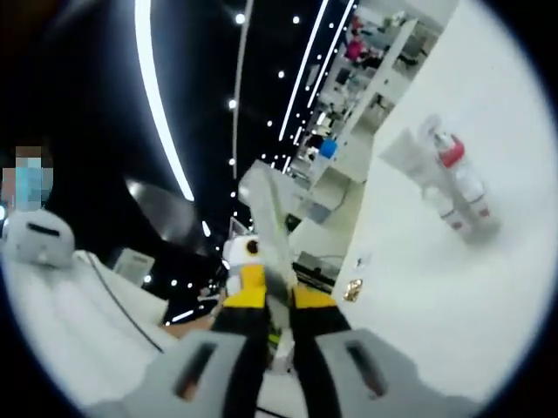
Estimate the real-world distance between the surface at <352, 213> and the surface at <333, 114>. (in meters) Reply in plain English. Straight-line distance, the surface at <352, 213> to the surface at <333, 114>: 3.851 m.
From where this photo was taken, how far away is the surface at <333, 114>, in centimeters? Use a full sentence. In this image, the depth of the surface at <333, 114> is roughly 509.1 cm.
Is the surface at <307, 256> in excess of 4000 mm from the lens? Nope
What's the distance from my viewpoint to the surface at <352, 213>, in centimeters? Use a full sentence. The surface at <352, 213> sits 279.4 cm from the camera.
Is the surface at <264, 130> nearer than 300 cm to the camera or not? Nope
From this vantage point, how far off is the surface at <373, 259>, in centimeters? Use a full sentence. The distance between the lens and the surface at <373, 259> is 41.1 cm.
